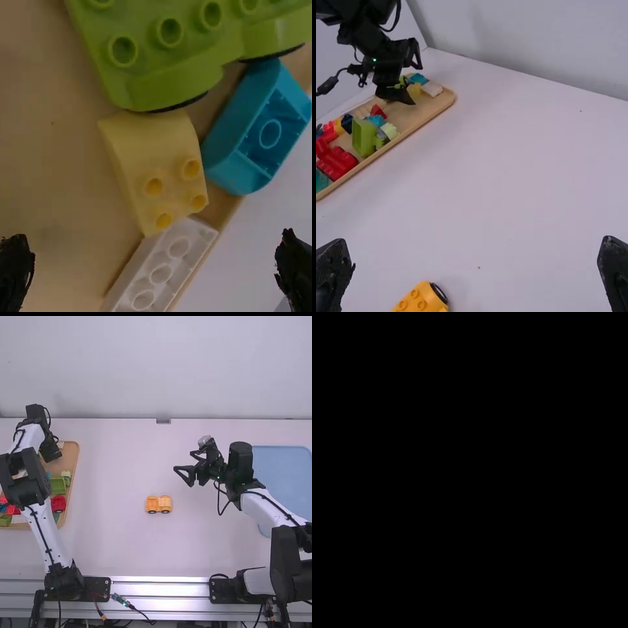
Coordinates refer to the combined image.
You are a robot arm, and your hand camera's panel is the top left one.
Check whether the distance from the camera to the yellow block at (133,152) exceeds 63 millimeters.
yes
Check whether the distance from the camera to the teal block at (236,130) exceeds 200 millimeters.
no
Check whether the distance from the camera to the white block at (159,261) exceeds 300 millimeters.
no
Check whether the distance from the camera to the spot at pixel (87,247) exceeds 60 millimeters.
yes
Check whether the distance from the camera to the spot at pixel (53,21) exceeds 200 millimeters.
no
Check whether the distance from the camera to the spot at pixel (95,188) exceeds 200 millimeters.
no
